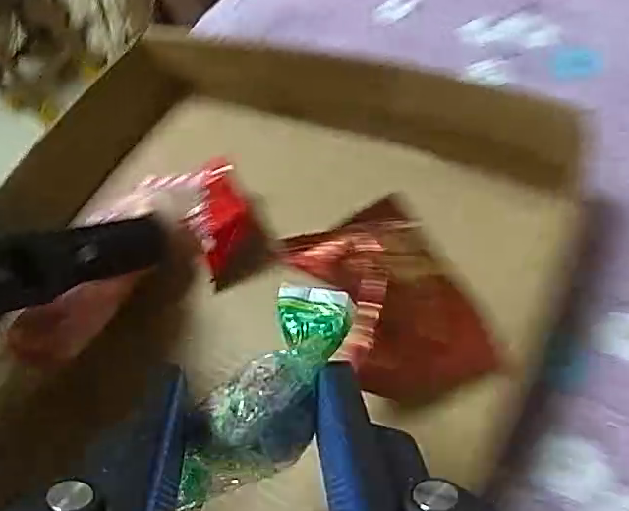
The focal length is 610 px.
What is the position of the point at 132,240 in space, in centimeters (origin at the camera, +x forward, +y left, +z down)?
(18.9, 5.9, -0.5)

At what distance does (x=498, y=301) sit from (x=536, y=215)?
0.036 m

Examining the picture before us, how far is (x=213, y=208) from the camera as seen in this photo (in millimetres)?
211

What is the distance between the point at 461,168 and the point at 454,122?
0.80 inches

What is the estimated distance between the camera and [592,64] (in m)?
0.230

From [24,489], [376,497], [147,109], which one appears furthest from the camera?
[147,109]

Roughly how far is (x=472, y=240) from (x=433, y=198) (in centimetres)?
2.3

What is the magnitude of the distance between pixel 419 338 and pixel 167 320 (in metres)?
0.094

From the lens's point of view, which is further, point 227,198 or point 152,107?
point 152,107

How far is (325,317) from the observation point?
14.0 cm

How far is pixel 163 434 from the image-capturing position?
0.092m

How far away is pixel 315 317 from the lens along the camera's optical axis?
0.462 feet

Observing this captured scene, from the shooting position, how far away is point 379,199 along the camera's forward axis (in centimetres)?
20.0

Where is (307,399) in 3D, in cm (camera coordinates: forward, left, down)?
(12.0, 0.1, 2.9)

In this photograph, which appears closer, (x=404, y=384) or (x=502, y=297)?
(x=404, y=384)

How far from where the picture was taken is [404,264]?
0.549 feet

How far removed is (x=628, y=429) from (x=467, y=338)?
57 millimetres

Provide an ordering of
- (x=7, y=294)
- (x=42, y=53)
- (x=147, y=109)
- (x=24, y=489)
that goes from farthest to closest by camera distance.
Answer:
(x=42, y=53), (x=147, y=109), (x=24, y=489), (x=7, y=294)

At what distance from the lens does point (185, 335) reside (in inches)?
8.12

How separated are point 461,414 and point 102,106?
19.7cm

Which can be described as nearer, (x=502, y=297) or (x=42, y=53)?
(x=502, y=297)

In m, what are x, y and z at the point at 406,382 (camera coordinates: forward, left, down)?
(0.164, -0.026, 0.035)

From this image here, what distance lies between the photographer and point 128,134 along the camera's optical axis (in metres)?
0.267
